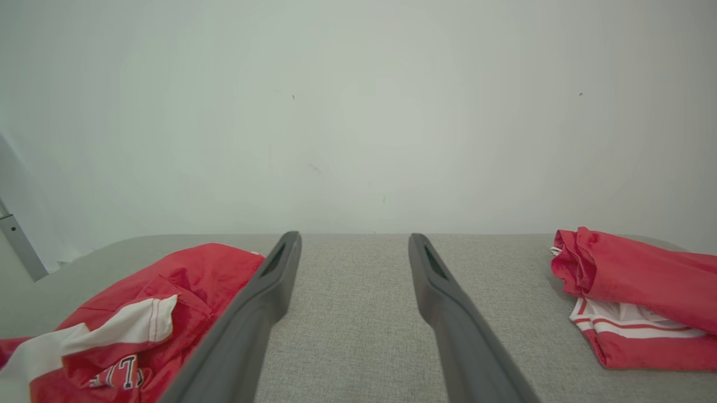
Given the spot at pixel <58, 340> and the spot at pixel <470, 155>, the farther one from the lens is the spot at pixel <470, 155>.
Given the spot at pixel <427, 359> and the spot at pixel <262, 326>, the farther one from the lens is the spot at pixel <427, 359>.
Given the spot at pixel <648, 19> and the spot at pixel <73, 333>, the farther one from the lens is the spot at pixel <648, 19>.
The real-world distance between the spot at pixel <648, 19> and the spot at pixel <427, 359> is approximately 65.8 cm.
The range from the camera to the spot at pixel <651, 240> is 37.9 cm.
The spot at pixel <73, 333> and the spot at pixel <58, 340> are 1.1 cm apart.
